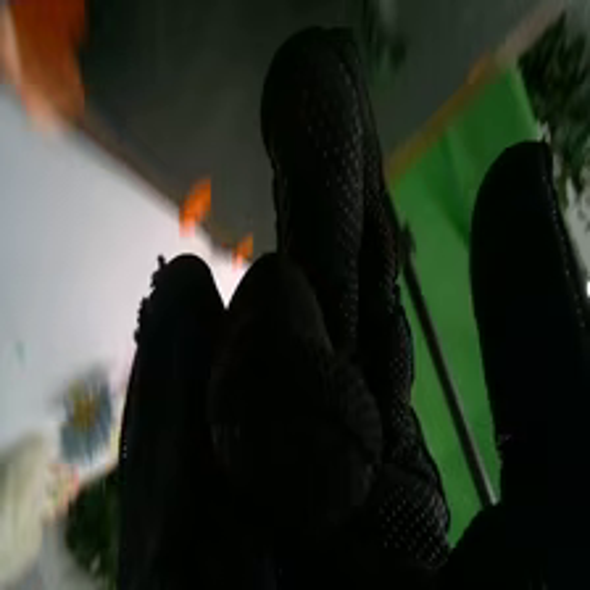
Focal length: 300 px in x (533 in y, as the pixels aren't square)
The surface at (x=464, y=238) and the surface at (x=459, y=372): distance?
0.3 meters
does the camera sit more than 0.08 meters from the blue flower
Return a boolean.
true
What's the camera depth reading for the green cloth?
1.2 meters
